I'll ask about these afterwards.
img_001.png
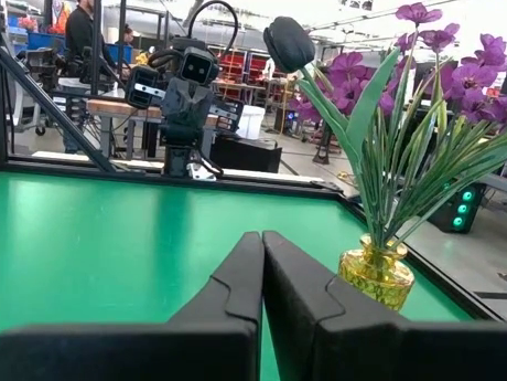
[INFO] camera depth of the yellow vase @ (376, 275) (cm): 36.1
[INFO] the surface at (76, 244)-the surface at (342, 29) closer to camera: surface at (76, 244)
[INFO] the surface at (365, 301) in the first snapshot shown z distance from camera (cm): 6.6
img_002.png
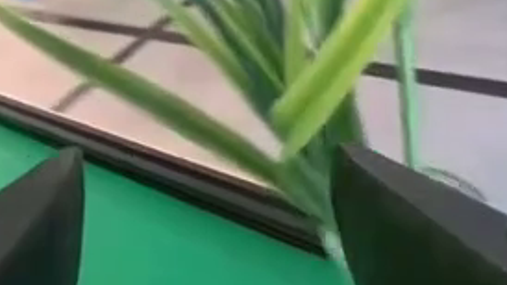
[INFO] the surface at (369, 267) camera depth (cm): 9.8
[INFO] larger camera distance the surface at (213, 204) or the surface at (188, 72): surface at (188, 72)
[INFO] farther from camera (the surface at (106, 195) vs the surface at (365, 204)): surface at (106, 195)
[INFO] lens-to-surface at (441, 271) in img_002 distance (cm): 7.9
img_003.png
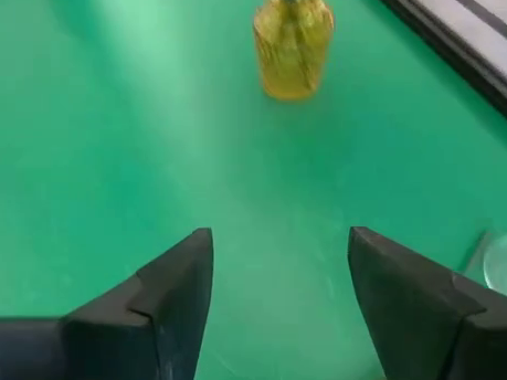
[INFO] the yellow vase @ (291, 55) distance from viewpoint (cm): 31.6
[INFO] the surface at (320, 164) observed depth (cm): 33.0
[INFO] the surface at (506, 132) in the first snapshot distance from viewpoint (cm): 31.4
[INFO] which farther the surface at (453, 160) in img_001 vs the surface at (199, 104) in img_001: surface at (199, 104) in img_001
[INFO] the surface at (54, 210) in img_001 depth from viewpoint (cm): 53.2
